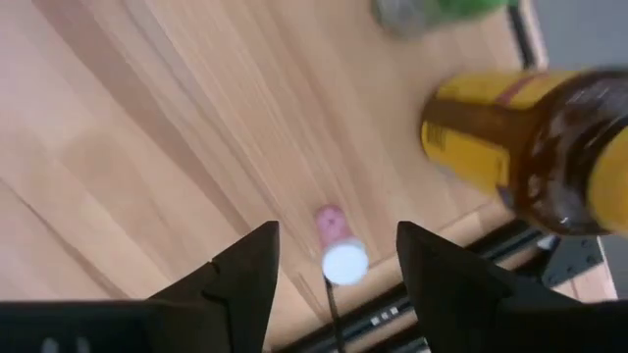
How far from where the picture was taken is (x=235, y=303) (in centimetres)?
6.3

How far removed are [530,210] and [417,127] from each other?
106mm

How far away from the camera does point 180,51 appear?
197mm

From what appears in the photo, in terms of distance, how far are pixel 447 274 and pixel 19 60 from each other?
0.306 m

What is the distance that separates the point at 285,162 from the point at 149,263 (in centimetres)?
16.7

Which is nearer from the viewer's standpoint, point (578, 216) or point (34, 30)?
point (578, 216)

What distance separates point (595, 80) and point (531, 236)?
0.694 ft

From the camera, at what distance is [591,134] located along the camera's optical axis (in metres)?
0.117

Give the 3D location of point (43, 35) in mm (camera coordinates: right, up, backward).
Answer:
(-189, 102, -224)

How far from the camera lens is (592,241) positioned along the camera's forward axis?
11.58 inches

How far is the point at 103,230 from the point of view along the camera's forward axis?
27.3cm

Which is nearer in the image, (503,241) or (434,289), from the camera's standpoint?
(434,289)

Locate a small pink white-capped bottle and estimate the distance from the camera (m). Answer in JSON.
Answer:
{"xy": [340, 252], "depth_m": 0.184}

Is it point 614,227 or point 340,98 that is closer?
point 614,227

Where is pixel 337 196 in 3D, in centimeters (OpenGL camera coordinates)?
(2.0, -1.3, -23.7)

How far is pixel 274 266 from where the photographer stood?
97 millimetres

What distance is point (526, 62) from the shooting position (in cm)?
22.4

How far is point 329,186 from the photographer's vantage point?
0.234 meters
